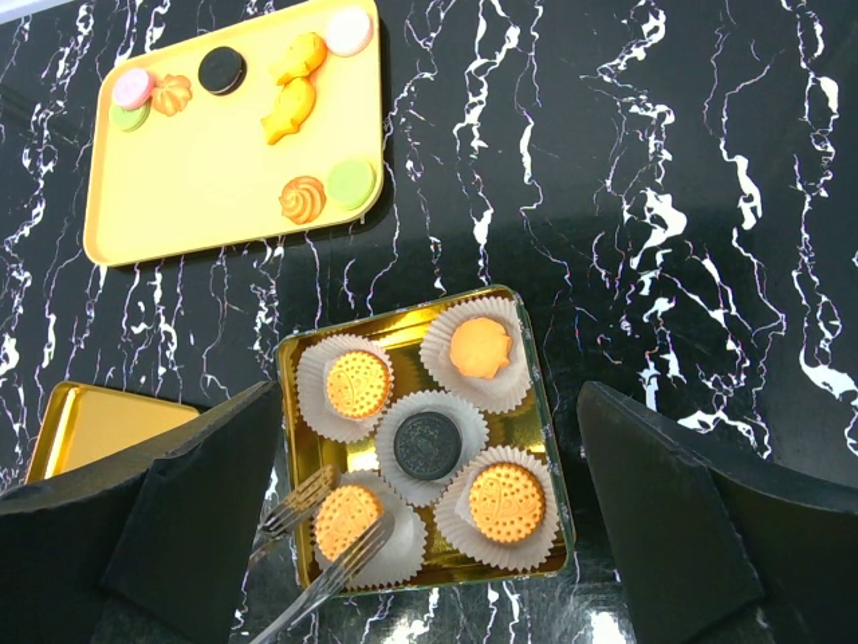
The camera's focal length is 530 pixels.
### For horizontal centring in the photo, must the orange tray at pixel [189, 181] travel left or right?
right

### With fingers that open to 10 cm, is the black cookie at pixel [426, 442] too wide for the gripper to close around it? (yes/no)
no

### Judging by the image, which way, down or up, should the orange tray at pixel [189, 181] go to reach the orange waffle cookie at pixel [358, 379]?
down

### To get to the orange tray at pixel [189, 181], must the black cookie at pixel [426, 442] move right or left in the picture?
left

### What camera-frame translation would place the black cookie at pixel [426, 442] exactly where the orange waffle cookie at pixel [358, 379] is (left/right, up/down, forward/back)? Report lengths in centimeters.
4.9 cm to the left; 4.0 cm up; 2.5 cm forward

